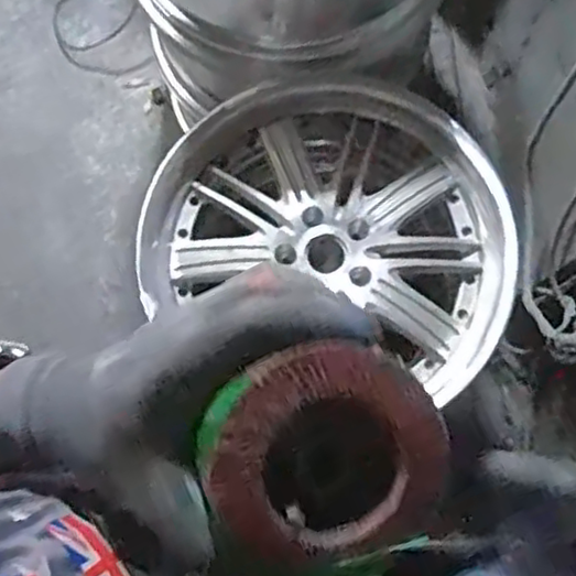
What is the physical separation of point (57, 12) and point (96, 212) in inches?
16.31

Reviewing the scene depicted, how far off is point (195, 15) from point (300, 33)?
0.15 metres

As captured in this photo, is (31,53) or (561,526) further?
(31,53)

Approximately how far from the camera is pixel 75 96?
4.725 ft

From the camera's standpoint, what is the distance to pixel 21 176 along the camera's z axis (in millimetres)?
1411

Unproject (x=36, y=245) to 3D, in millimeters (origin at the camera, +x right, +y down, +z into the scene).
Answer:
(-494, -84, 1415)

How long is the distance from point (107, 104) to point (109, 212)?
212mm

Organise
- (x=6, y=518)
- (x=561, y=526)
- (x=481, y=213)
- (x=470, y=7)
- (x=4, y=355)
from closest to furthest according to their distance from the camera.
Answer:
(x=561, y=526) → (x=6, y=518) → (x=4, y=355) → (x=481, y=213) → (x=470, y=7)

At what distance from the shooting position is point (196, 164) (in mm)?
1014

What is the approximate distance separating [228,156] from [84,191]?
501 millimetres

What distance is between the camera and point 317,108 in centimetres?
102.3

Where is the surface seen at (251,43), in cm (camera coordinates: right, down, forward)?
(-5.0, -33.7, 100.2)

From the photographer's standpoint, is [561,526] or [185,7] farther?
[185,7]

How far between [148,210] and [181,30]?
0.28 m

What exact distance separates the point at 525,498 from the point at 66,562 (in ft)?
0.63

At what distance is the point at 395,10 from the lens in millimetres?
978

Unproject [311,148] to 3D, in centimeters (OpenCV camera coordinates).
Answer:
(3.6, -21.6, 111.6)

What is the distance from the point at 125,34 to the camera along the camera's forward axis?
143.0cm

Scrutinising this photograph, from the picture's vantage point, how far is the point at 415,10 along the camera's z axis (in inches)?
39.43

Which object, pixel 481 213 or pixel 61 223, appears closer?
pixel 481 213

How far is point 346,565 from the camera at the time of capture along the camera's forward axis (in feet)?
0.97

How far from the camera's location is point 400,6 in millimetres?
976

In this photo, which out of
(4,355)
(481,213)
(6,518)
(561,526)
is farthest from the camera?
(481,213)
